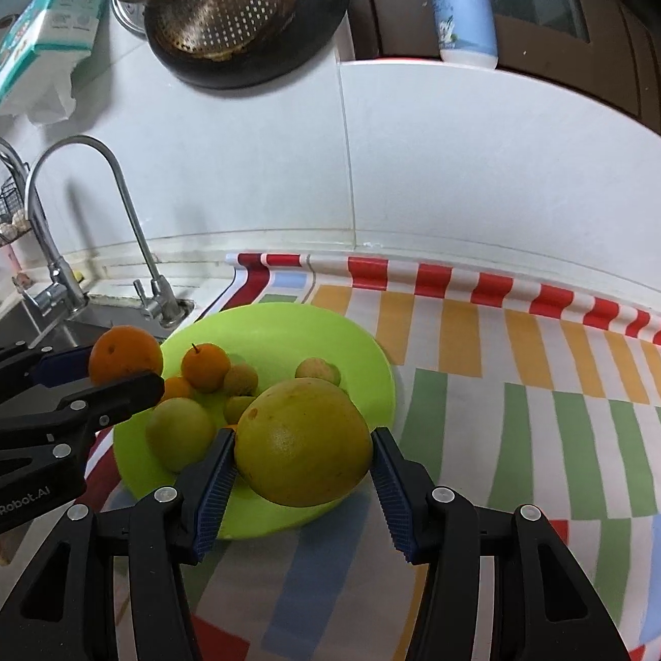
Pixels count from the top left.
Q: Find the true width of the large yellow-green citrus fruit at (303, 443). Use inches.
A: That'd be about 1.8 inches.
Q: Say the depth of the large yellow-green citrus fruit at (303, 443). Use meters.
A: The camera is 0.092 meters from the large yellow-green citrus fruit at (303, 443).
